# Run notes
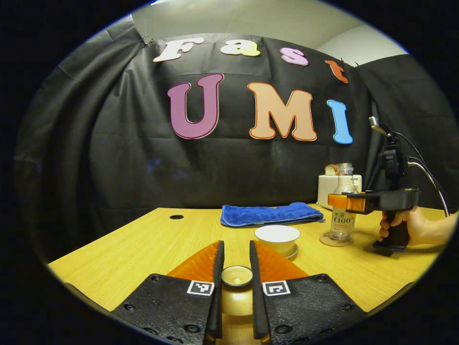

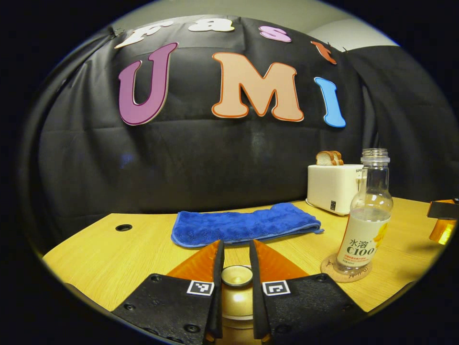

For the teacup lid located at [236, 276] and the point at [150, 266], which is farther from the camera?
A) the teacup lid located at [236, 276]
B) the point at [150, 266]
B
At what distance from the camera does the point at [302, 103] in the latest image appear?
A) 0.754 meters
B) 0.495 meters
B
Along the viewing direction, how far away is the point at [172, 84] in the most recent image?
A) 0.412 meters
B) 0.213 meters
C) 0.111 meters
A
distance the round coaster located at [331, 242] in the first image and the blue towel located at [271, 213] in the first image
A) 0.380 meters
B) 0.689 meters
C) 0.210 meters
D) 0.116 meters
C
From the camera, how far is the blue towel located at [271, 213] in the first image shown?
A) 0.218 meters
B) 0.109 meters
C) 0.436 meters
C
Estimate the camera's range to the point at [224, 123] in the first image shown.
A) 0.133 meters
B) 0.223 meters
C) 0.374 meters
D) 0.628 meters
D
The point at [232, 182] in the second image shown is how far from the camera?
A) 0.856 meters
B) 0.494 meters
B
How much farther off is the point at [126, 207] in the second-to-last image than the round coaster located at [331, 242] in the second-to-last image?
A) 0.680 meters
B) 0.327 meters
B
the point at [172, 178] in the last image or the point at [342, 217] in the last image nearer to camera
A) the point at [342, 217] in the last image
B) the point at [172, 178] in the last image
A
